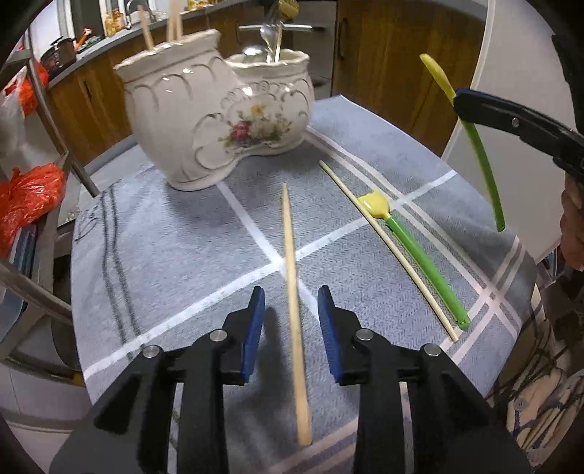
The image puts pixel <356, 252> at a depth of 16 centimetres.
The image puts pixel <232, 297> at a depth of 14 centimetres.
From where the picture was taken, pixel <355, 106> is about 29 centimetres away.
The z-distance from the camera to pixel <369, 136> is 24 centimetres.
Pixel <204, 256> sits 16 centimetres from the camera.
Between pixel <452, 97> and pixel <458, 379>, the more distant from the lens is pixel <452, 97>.
